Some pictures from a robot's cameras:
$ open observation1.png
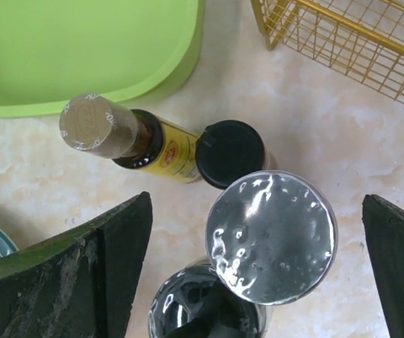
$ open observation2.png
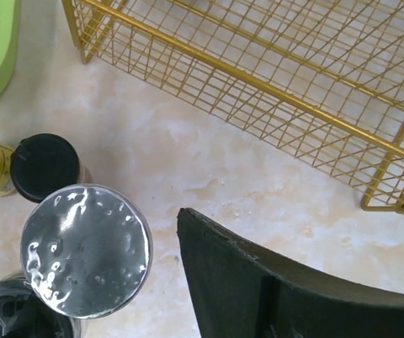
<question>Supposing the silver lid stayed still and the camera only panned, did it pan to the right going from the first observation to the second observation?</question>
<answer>yes</answer>
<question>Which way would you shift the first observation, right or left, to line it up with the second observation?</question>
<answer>left</answer>
